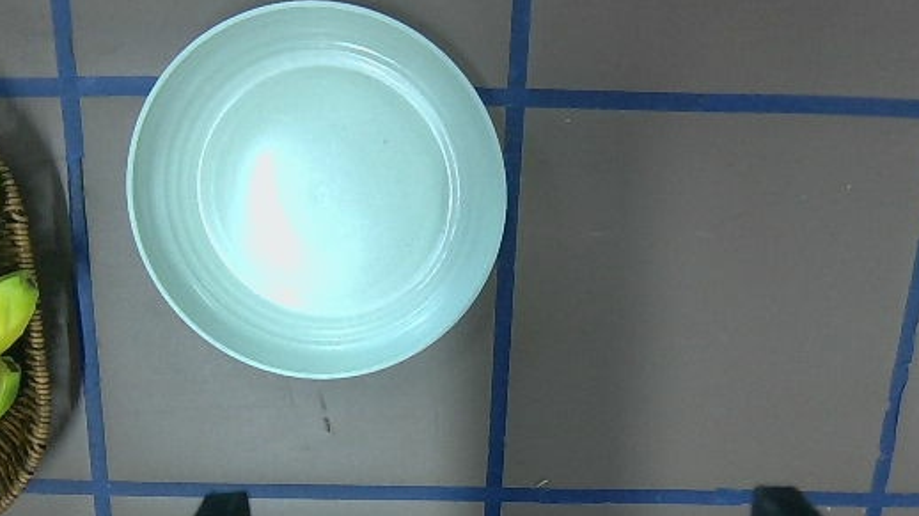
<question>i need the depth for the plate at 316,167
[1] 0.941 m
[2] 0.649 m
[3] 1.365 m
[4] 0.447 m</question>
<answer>4</answer>
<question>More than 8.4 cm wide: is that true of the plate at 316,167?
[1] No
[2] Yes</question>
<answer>2</answer>
